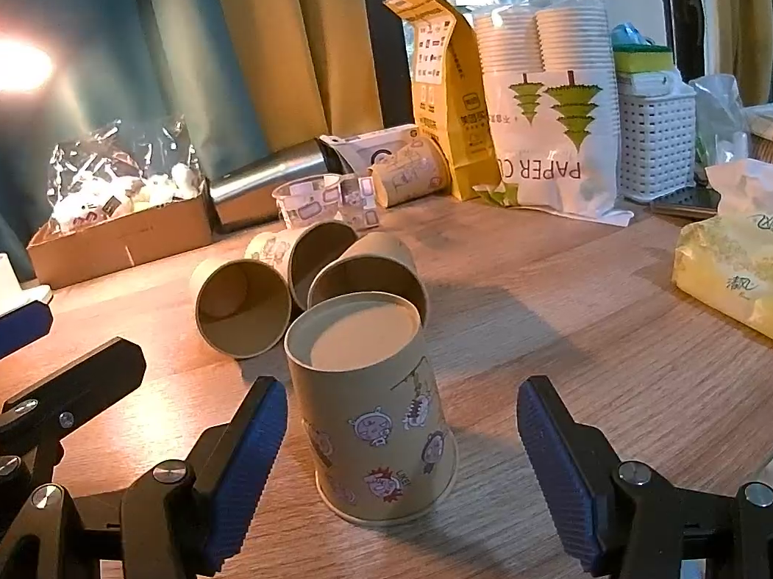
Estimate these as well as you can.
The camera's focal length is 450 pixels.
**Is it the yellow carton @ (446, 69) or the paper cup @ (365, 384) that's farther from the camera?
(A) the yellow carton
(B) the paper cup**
(A) the yellow carton

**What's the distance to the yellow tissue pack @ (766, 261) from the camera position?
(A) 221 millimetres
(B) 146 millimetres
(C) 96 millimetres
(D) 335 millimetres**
(A) 221 millimetres

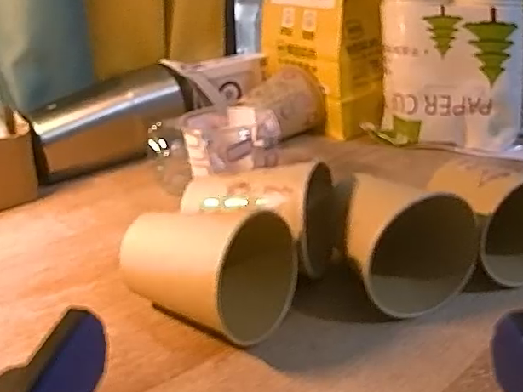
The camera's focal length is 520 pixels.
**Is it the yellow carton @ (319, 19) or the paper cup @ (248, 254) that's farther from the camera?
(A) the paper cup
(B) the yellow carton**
(B) the yellow carton

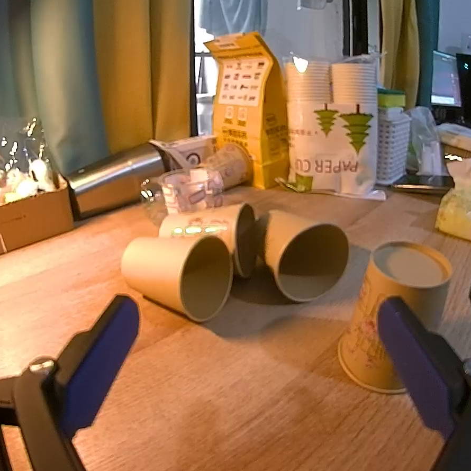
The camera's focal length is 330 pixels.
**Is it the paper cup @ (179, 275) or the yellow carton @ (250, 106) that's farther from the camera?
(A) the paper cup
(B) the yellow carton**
(B) the yellow carton

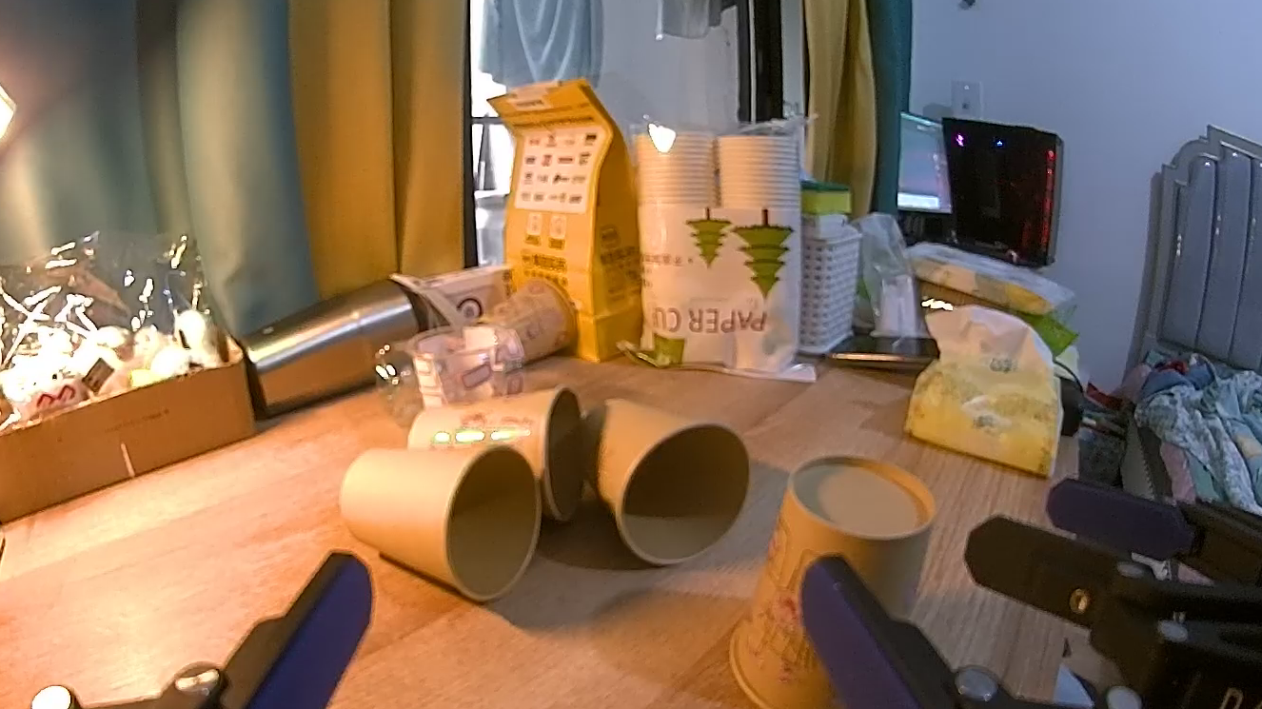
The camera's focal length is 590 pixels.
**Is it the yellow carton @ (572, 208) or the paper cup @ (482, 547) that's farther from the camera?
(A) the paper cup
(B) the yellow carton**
(B) the yellow carton

